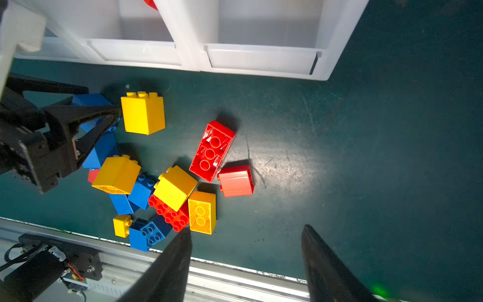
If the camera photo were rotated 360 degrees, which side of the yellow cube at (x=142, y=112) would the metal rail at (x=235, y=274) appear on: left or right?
right
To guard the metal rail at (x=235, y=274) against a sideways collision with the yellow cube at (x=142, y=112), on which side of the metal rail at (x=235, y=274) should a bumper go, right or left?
left
